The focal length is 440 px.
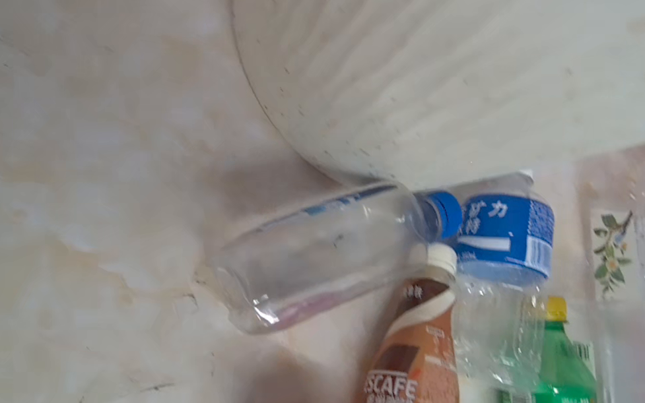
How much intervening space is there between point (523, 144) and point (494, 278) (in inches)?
5.63

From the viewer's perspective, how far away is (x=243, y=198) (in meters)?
0.277

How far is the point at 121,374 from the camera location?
228 millimetres

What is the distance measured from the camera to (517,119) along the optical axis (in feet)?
0.580

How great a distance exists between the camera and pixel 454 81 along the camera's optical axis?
17.6cm

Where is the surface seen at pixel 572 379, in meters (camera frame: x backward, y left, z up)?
(-0.304, -0.175, -0.118)

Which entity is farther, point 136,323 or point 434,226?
point 434,226

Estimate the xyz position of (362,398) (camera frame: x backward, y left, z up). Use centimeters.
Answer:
(-27.1, -2.5, -11.7)

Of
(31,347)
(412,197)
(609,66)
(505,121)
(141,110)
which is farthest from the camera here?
(412,197)

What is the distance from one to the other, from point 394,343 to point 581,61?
0.606 feet

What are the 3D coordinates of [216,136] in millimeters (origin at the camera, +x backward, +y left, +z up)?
(-276, 66, 37)

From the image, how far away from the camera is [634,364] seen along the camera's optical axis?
34.0cm

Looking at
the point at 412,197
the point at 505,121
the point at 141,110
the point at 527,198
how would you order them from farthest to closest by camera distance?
1. the point at 527,198
2. the point at 412,197
3. the point at 141,110
4. the point at 505,121

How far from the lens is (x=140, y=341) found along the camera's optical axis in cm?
23.6

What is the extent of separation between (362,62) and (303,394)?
189mm

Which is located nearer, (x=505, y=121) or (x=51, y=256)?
(x=505, y=121)

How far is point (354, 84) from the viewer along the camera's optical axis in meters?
0.213

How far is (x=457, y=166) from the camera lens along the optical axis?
237 mm

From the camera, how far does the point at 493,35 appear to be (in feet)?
0.495

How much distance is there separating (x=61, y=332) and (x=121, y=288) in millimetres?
35

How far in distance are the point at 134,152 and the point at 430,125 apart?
6.42 inches

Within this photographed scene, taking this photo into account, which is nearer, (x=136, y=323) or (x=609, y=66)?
(x=609, y=66)

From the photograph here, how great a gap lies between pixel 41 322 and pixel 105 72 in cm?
13.1
